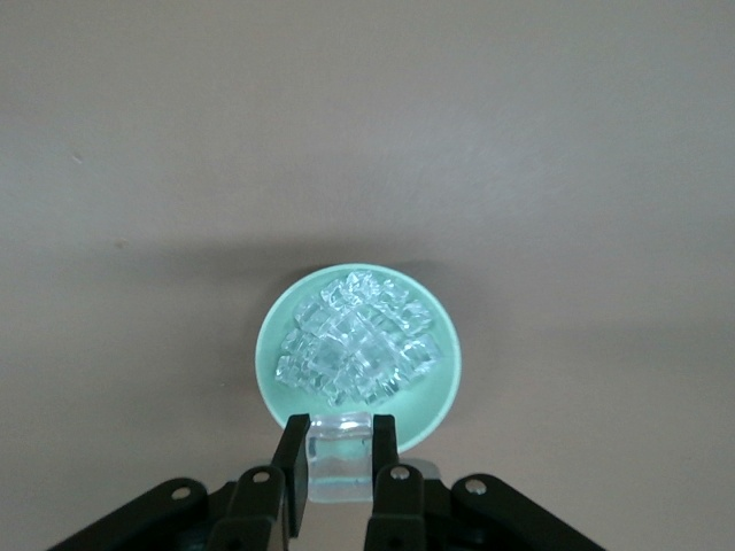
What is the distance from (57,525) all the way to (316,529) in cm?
21.8

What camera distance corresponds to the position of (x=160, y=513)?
0.100m

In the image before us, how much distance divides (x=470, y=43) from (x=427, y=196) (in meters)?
0.110

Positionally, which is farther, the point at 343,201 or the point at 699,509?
the point at 699,509

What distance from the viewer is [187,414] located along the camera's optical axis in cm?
35.3

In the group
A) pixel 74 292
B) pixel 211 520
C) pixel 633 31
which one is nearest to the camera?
pixel 211 520

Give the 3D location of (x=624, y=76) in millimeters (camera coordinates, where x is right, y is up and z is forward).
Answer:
(178, 141, 308)

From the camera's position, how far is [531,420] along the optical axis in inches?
13.64

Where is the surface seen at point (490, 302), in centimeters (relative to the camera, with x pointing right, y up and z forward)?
(9.1, -1.9, 33.4)

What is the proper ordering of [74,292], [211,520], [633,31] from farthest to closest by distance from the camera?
[74,292], [633,31], [211,520]

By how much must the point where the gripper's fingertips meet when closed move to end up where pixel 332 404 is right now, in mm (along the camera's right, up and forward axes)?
(-16, -31, 152)

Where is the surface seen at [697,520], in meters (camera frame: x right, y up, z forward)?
(0.264, -0.196, 0.356)

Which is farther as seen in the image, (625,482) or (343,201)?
(625,482)

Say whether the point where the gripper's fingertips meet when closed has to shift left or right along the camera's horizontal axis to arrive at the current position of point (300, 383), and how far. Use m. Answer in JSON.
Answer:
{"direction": "left", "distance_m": 0.037}

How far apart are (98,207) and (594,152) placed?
367 mm

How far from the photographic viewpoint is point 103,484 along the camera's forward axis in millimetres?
364

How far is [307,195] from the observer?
32.6 centimetres

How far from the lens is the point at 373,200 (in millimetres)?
325

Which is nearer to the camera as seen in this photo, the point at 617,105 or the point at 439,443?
the point at 617,105

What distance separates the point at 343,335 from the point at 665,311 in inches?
9.53

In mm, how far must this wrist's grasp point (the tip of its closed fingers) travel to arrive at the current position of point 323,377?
147

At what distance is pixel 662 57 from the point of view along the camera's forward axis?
0.305 meters

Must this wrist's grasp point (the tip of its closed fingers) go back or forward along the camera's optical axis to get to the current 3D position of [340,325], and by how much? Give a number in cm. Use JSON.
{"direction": "forward", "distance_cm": 13.8}

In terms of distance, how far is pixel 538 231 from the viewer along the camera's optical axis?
325 millimetres

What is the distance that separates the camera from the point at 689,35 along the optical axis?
0.303m

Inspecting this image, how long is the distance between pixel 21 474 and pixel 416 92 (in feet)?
1.439

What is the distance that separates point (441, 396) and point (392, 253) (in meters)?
0.108
